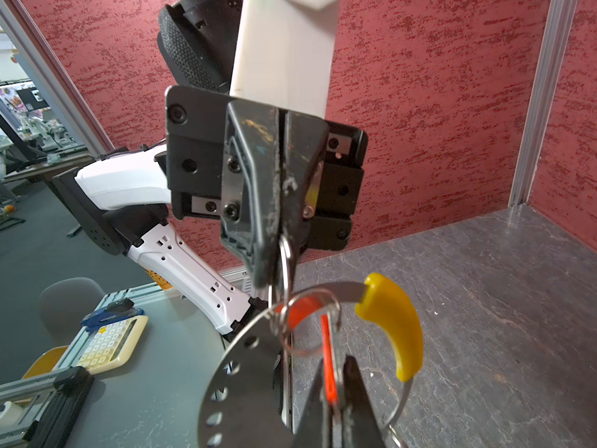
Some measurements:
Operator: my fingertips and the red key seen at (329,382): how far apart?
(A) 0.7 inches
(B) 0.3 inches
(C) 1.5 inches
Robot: A
